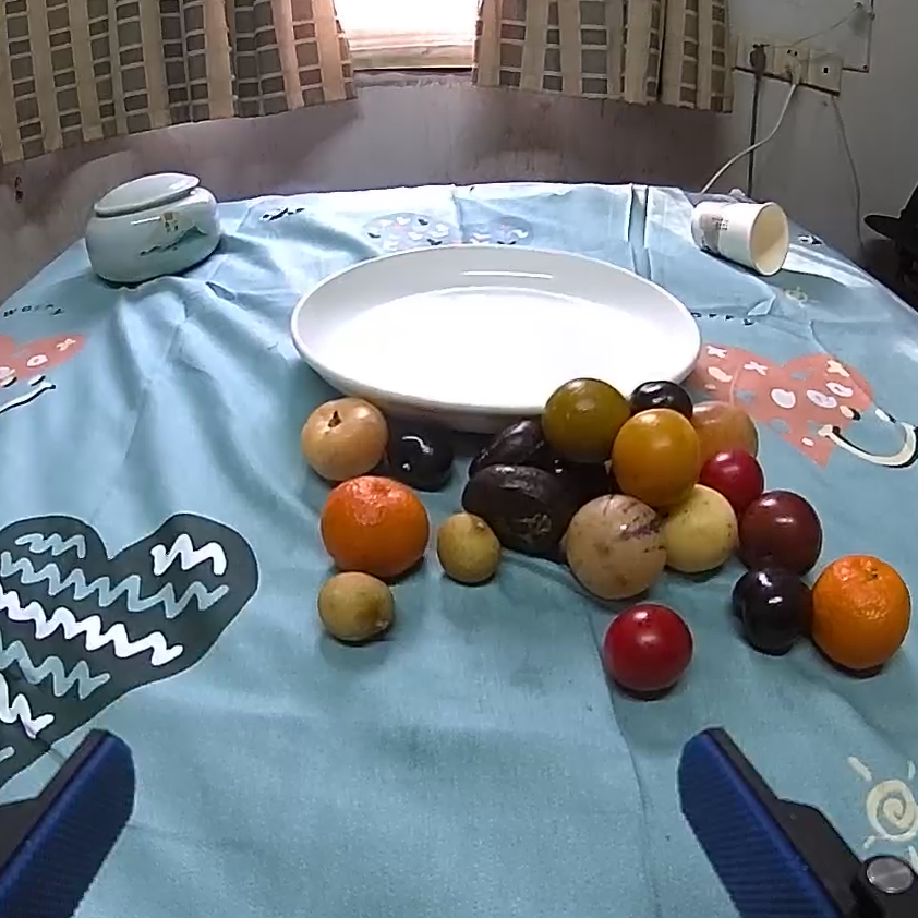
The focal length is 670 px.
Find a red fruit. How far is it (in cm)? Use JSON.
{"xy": [648, 649], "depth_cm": 21.9}
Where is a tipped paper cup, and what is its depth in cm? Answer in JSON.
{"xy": [740, 234], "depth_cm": 51.2}
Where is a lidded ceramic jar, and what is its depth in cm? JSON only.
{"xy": [152, 229], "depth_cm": 53.7}
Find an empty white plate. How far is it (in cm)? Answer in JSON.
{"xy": [498, 336], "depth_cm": 42.7}
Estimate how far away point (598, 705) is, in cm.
22.6
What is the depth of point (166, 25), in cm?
81.7
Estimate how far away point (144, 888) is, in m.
0.18
